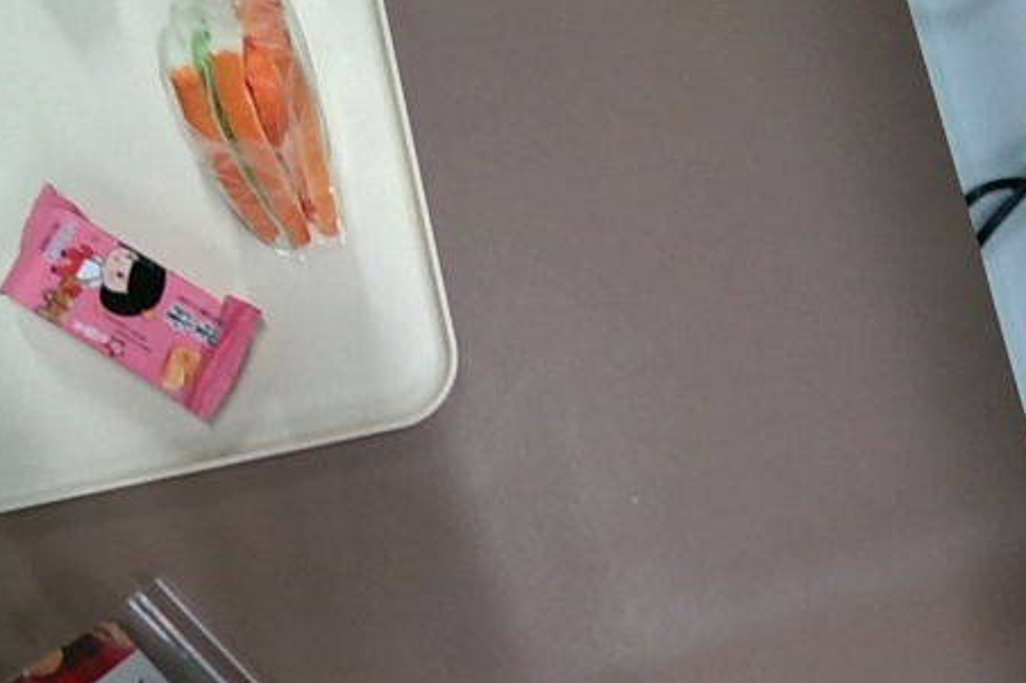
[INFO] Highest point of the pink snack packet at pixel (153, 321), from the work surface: 4 cm
